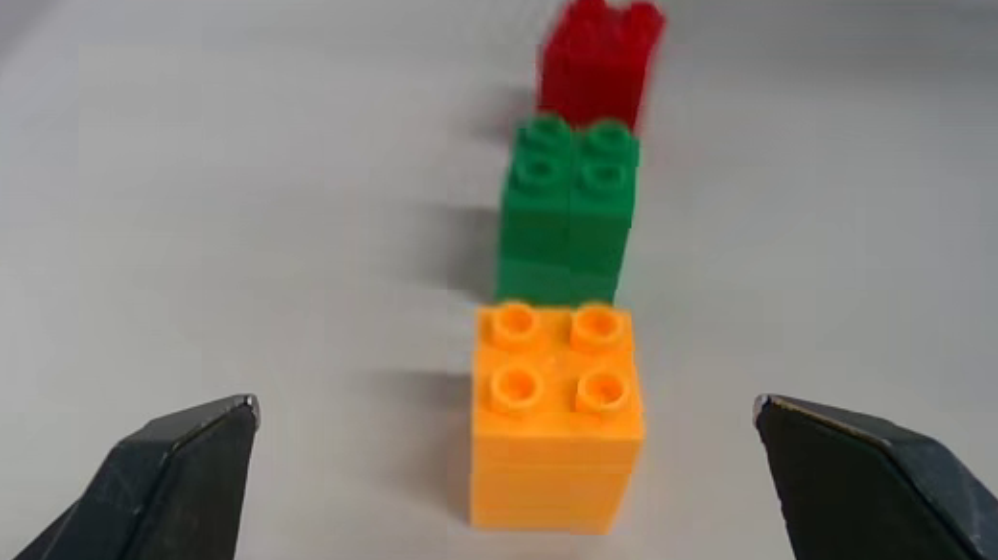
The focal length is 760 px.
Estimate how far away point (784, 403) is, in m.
0.10
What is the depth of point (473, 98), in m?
0.25
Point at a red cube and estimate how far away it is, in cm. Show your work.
Position in the image: (597, 54)
Edge pixels: (543, 45), (646, 73)
Size in pixels = √((646 − 543)² + (73 − 45)²) = 107 px
Physical size ≈ 2.9 cm
Depth = focal length × physical size ÷ size in pixels = 760 × 2.9 ÷ 107 = 20.6 cm
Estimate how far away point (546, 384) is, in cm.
14.1
